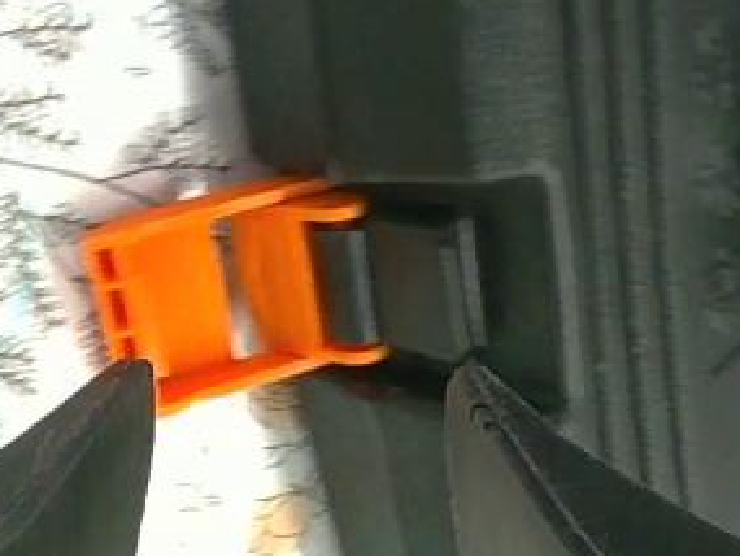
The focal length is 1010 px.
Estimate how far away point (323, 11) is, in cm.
16.7
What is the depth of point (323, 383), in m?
0.199
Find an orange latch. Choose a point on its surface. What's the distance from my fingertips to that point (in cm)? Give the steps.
Where the fingertips would meet: at (294, 381), depth ≈ 14.9 cm
Orange latch: at (154, 261), depth ≈ 17.9 cm
Ahead = object depth - fingertip depth = 17.9 - 14.9 = 3.0 cm
Right of the fingertips ≈ -2.6 cm
Down from the fingertips ≈ -1.7 cm
Total distance = sqrt(ahead^2 + right^2 + down^2) = sqrt(3.0^2 + (-2.6)^2 + (-1.7)^2) = 4.3 cm
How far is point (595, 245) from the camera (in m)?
0.171
